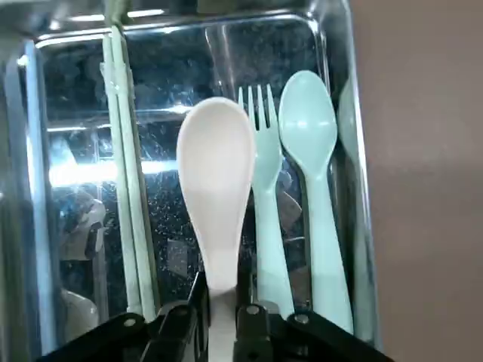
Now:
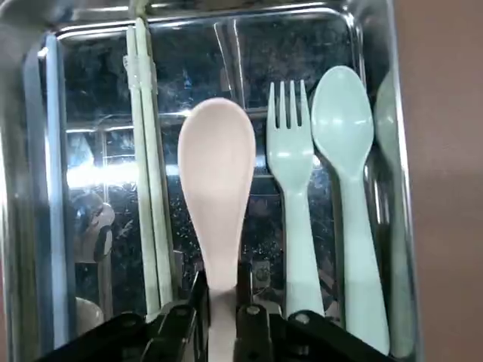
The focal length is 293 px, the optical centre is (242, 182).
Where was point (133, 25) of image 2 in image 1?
[109, 33]
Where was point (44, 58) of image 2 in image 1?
[23, 66]
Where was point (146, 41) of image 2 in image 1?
[121, 48]
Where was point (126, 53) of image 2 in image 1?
[103, 60]
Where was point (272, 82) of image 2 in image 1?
[240, 87]
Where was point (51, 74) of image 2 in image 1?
[31, 80]
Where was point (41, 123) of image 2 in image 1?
[22, 129]
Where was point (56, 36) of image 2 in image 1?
[34, 44]
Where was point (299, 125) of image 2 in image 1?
[268, 127]
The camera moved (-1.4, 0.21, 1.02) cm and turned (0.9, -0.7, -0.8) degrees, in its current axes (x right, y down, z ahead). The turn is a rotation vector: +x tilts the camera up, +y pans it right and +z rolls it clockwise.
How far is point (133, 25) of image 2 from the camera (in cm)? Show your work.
Same point in image 1: (109, 33)
Lens distortion: small
With the camera's turn undone = (109, 33) rotated by (-0.9, 0.7, 0.8) degrees = (116, 38)
Disparity in x = 116 - 133 = -17 px
Pixels from centre = 116 - 242 = -126 px
Depth = (focal length * move right - pixels from centre * move ahead) / disparity = (293 * (-1.4) - (-126) * 1.02) / (-17) = (-410.2 - (-128.52)) / (-17) = -281.68 / (-17) = 16.6 cm
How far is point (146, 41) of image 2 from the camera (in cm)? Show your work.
Same point in image 1: (121, 48)
Lens distortion: small
With the camera's turn undone = (121, 48) rotated by (-0.9, 0.7, 0.8) degrees = (128, 53)
Disparity in x = 128 - 146 = -18 px
Pixels from centre = 128 - 242 = -114 px
Depth = (focal length * move right - pixels from centre * move ahead) / disparity = (293 * (-1.4) - (-114) * 1.02) / (-18) = (-410.2 - (-116.28)) / (-18) = -293.92 / (-18) = 16.3 cm
